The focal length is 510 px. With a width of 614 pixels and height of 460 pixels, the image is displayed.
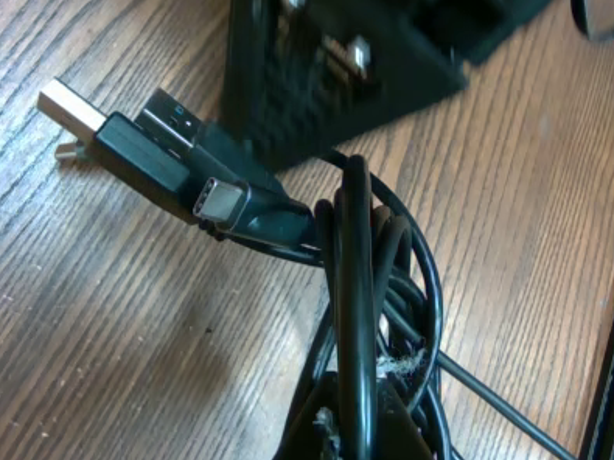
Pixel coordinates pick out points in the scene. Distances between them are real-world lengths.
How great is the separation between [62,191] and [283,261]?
8.6 centimetres

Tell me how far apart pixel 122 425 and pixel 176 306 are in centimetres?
4.5

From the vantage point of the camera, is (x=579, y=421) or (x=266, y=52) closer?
(x=266, y=52)

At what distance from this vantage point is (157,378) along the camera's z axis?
19.6 cm

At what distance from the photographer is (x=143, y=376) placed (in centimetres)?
19.4

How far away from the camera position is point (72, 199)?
0.618ft

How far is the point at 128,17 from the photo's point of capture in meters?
0.200

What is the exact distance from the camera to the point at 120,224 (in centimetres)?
19.4

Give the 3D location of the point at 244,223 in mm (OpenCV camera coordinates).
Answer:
(-14, -2, 120)

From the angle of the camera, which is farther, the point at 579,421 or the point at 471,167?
the point at 579,421

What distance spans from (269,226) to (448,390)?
0.173 m

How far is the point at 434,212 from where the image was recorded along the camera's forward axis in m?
0.255

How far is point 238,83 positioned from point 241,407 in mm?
129

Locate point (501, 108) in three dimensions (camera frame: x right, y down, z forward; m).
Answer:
(0.113, -0.071, 0.280)

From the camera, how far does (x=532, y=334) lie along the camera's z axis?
27.8 centimetres

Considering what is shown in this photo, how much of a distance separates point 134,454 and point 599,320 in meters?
0.274

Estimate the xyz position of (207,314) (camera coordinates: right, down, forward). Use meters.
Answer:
(-0.038, 0.033, 0.205)

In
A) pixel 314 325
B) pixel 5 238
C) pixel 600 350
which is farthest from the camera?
pixel 600 350

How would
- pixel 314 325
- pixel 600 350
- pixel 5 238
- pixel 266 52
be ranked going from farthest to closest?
pixel 600 350, pixel 314 325, pixel 5 238, pixel 266 52

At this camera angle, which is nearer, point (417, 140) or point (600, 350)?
point (417, 140)

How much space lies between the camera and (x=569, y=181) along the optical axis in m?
0.301

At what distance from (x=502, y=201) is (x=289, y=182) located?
129mm

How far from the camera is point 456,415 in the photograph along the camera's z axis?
252 mm
